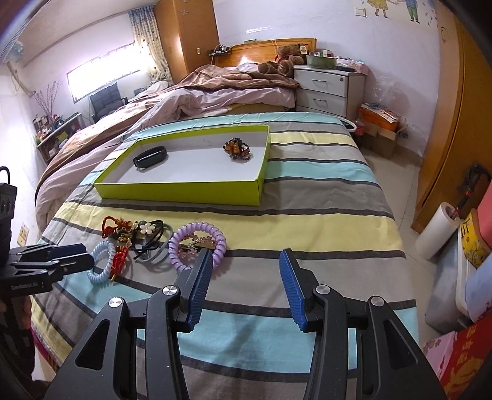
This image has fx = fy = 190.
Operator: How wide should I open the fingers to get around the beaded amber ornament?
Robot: 4.0 cm
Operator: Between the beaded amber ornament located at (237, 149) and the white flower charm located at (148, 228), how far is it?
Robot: 16.4 cm
